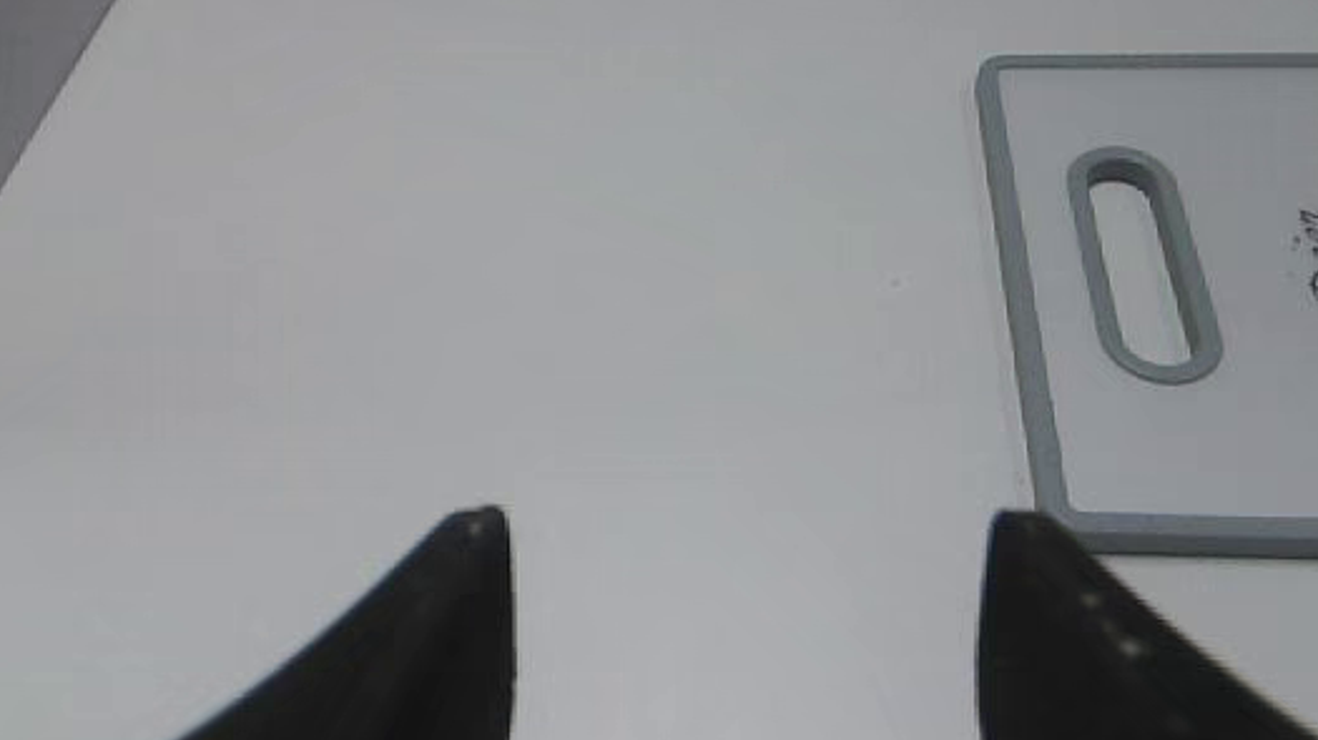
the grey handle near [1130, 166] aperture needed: 4 centimeters.
